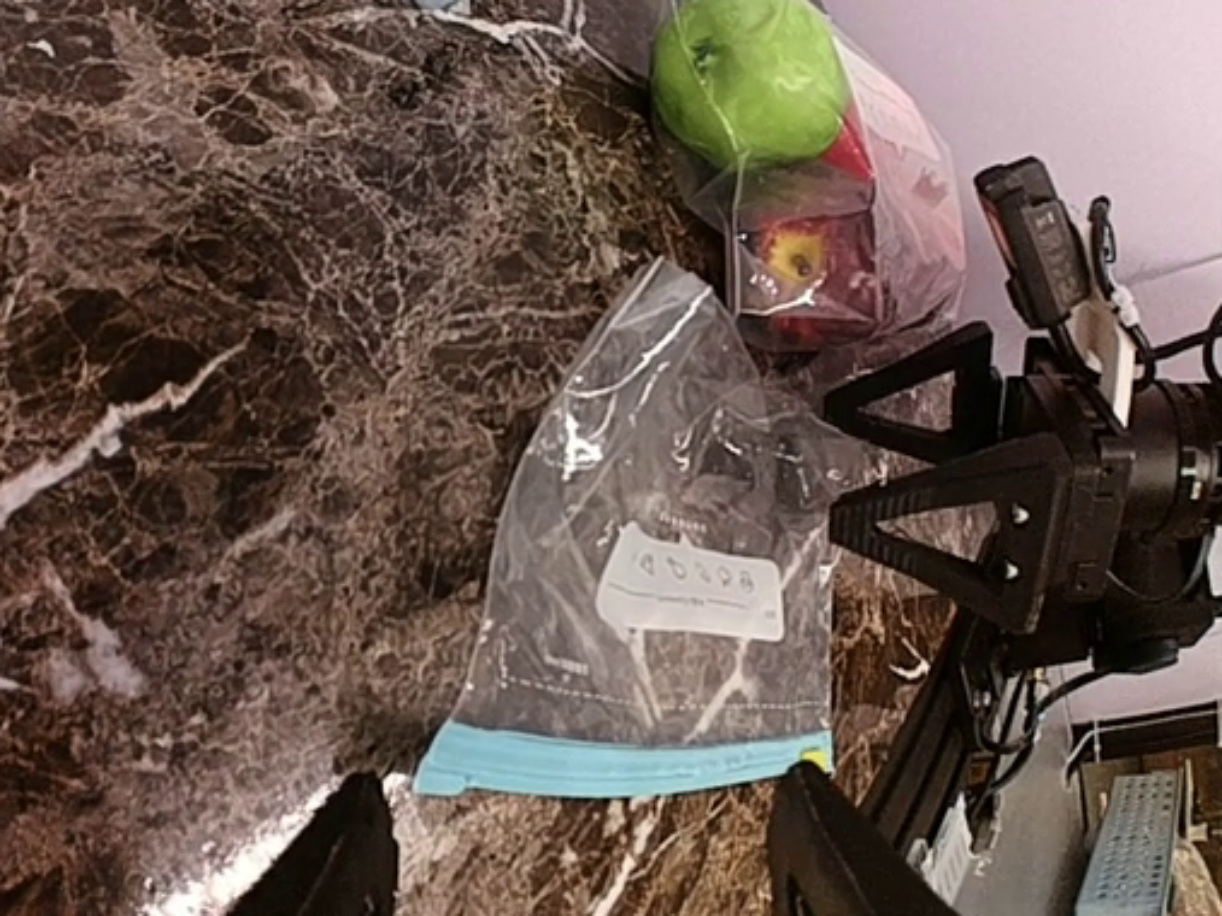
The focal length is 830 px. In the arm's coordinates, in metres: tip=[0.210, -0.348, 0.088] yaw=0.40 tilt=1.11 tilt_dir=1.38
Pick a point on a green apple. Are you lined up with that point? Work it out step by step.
Green apple: at (748, 83)
Where the gripper would land if lowered straight down: (279, 766)
Gap right in the image ≈ 0.117 m
Gap up in the image ≈ 0.212 m
Image right, in the arm's axes = (cos(yaw), sin(yaw)) = (cos(0.40), sin(0.40)) = (0.921, 0.389)
Image up, in the arm's axes = (-sin(yaw), cos(yaw)) = (-0.389, 0.921)
Move = gap right · image right + gap up · image up = 0.117 · (0.921, 0.389) + 0.212 · (-0.389, 0.921) = (0.025, 0.241) m
Target = tip + move = (0.210, -0.348) + (0.025, 0.241) = (0.235, -0.107) m
Distance to move = √(0.025² + 0.241²) = 0.242 m
Lined up (within 0.02 m)? 0.242 ≥ 0.02, so no
